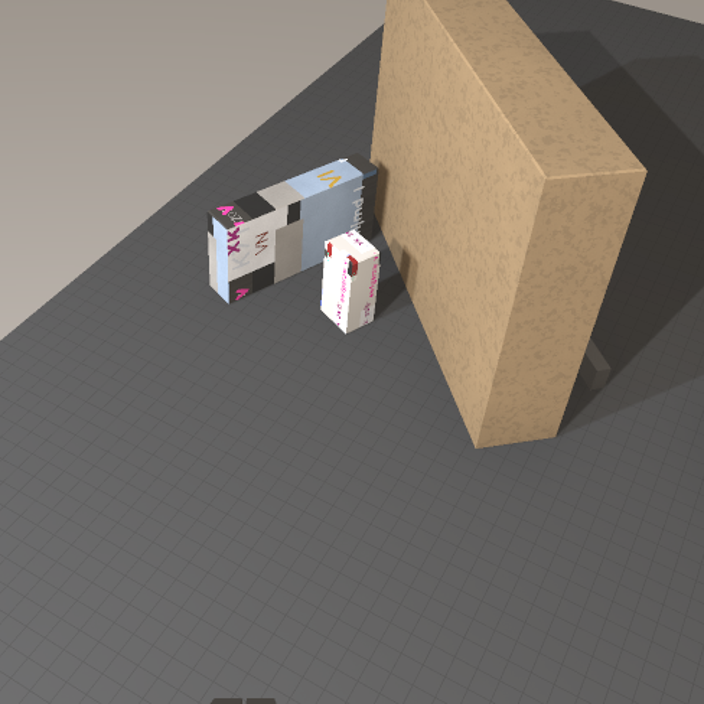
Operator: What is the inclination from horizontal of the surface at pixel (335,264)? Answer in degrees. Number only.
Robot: 90
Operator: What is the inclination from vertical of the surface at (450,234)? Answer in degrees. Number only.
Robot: 0
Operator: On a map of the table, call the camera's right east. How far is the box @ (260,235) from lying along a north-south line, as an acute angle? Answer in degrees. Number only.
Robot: 47
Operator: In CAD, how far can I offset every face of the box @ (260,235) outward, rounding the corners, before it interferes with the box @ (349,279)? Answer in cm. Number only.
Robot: 3.3
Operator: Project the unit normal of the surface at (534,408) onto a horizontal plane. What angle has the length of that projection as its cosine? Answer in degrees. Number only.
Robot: 0
